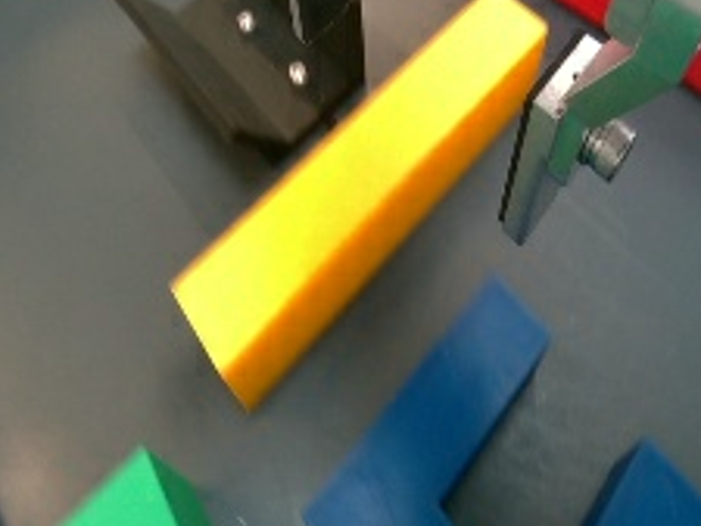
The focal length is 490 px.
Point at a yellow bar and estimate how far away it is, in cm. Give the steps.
Location: (260, 297)
Edge pixels: (207, 351), (540, 19)
Size in the image = √((540 − 207)² + (351 − 19)²) = 470 px
True size ≈ 19.7 cm
Distance = focal length × true size ÷ size in the image = 490 × 19.7 ÷ 470 = 20.5 cm
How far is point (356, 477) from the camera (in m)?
0.167
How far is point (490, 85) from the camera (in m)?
0.234
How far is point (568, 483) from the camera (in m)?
0.192
